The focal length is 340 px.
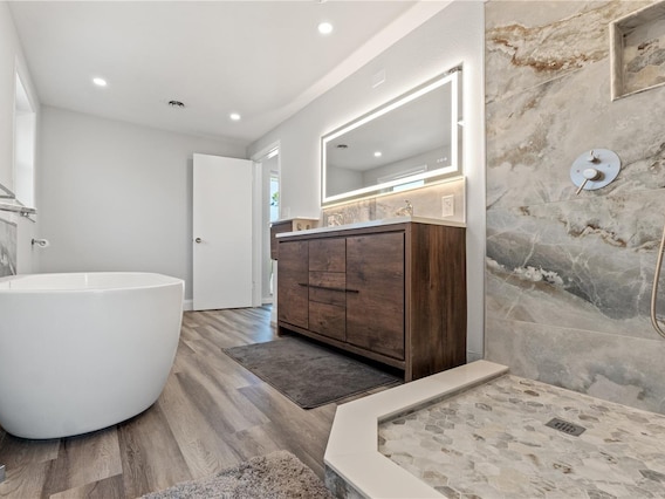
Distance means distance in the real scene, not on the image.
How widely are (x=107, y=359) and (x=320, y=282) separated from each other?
1.46 meters

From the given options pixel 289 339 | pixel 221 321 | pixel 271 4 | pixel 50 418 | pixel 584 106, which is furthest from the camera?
pixel 221 321

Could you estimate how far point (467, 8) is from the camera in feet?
6.94

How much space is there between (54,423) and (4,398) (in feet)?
0.62

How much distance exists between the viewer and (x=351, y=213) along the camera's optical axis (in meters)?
3.05

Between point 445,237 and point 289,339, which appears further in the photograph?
point 289,339

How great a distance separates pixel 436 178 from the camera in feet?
7.45

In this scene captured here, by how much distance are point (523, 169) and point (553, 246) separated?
44 centimetres

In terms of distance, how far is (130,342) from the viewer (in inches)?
53.6

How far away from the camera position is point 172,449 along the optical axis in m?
1.26

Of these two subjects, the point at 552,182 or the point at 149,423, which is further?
the point at 552,182

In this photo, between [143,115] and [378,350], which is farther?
[143,115]

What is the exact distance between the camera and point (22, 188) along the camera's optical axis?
3214 millimetres

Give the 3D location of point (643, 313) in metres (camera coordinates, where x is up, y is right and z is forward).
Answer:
(-0.27, 1.29, 1.43)

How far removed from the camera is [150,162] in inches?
171

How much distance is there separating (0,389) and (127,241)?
3325 mm

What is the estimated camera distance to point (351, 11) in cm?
236

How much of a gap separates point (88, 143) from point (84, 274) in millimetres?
2358

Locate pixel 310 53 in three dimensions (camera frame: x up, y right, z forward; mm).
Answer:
(1637, -182, 2836)

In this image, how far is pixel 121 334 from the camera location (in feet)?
4.37

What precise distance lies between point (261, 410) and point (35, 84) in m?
3.87

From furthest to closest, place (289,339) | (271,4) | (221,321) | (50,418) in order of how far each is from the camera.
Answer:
(221,321)
(289,339)
(271,4)
(50,418)

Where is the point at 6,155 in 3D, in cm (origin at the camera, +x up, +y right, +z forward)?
(68, -234, 240)
